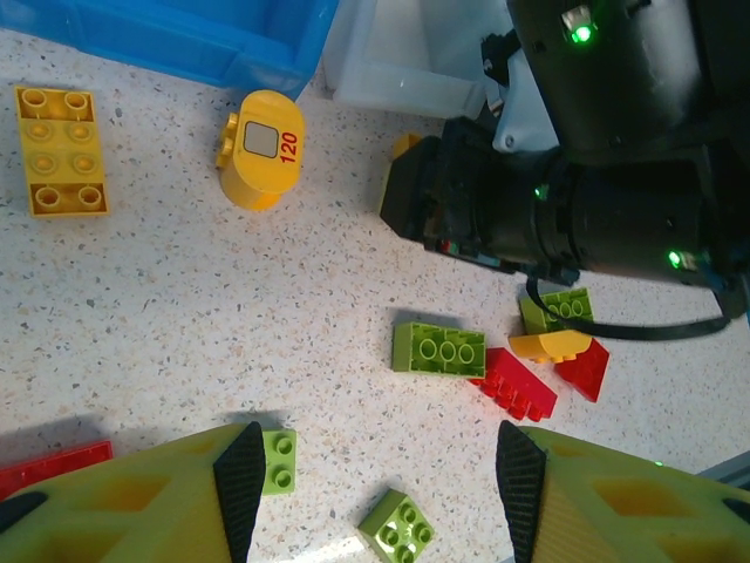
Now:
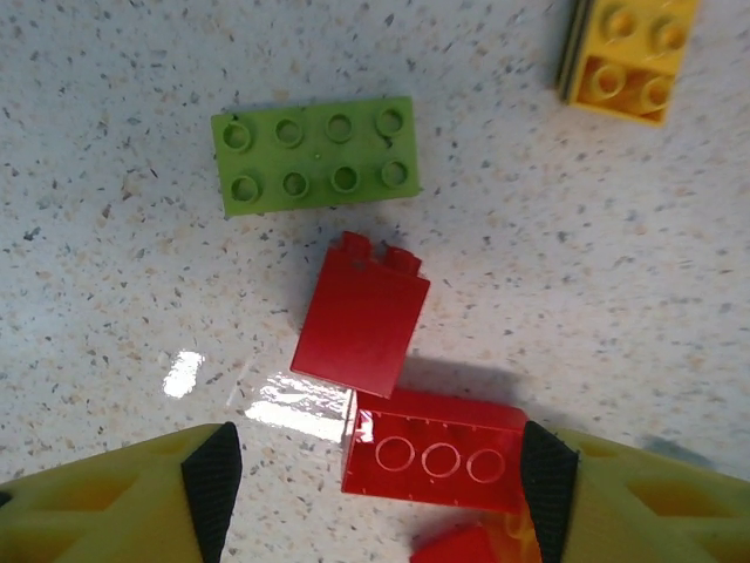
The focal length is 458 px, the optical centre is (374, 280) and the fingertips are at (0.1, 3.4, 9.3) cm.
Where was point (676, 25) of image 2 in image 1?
[83, 156]
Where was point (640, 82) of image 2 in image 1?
[74, 192]
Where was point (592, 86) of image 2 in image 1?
[37, 201]
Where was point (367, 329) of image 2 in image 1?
out of view
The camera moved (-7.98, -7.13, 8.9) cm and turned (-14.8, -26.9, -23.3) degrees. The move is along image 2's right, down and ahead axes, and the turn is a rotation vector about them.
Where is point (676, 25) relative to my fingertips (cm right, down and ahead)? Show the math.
Same point in image 1: (83, 156)
Lens distortion: small
With the camera's turn undone = (83, 156) rotated by (14.8, 26.9, 23.3) degrees = (398, -19)
Disparity in x = 398 - 676 = -278 px
Pixels from centre = 398 - 374 = 24 px
Depth = (focal length · move right - pixels from centre · move ahead) / disparity = (458 · (-7.98) - 24 · 8.9) / (-278) = (-3654.84 - 213.6) / (-278) = -3868.44 / (-278) = 13.9 cm
Right of the camera ≈ 9.3 cm
Down from the camera ≈ -7.9 cm
From the fingertips = (right, down, depth) - fingertips = (9.3, -7.9, 13.9) - (0.1, 3.4, 9.3) = (9.2, -11.3, 4.6) cm
If I closed now, would that point be between the fingertips? no
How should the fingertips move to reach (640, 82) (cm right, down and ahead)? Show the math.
Same point in image 1: (74, 192)
Lens distortion: small
With the camera's turn undone = (74, 192) rotated by (14.8, 26.9, 23.3) degrees = (380, 17)
Disparity in x = 380 - 640 = -260 px
Pixels from centre = 380 - 374 = 6 px
Depth = (focal length · move right - pixels from centre · move ahead) / disparity = (458 · (-7.98) - 6 · 8.9) / (-260) = (-3654.84 - 53.4) / (-260) = -3708.24 / (-260) = 14.3 cm
Right of the camera ≈ 8.5 cm
Down from the camera ≈ -6.2 cm
From the fingertips = (right, down, depth) - fingertips = (8.5, -6.2, 14.3) - (0.1, 3.4, 9.3) = (8.4, -9.6, 5.0) cm
If I closed now, would that point be between the fingertips? no
